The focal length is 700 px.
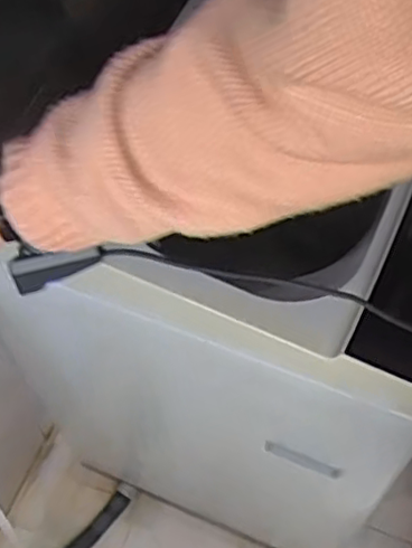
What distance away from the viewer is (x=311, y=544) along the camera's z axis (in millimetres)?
1302

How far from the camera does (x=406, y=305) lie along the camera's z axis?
631 mm

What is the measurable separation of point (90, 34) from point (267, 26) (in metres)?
0.51

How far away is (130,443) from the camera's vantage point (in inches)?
53.41

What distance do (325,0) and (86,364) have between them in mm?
1071

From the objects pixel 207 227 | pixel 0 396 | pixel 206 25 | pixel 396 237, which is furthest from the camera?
pixel 0 396

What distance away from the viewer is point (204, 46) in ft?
1.24

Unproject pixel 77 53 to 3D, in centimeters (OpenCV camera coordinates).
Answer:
(-15.1, -26.1, 81.3)

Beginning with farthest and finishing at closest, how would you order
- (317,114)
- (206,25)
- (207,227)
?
(207,227), (206,25), (317,114)

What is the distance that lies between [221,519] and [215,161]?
1.08 m

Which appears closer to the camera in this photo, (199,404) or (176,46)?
(176,46)

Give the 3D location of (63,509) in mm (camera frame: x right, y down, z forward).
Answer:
(-288, 474, 1404)

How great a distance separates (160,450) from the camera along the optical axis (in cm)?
135.8

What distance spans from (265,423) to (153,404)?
0.707 feet

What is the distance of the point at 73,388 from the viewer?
1.32 metres

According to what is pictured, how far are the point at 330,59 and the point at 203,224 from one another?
0.16 meters

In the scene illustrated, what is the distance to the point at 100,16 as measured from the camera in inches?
30.72

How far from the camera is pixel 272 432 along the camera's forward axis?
1330 mm

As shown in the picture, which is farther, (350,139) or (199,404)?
(199,404)

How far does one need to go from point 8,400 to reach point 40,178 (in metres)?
0.94

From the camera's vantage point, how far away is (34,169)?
44.7 centimetres

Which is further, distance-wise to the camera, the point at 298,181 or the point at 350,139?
the point at 298,181

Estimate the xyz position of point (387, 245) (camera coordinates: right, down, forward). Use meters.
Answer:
(0.162, -0.026, 0.634)
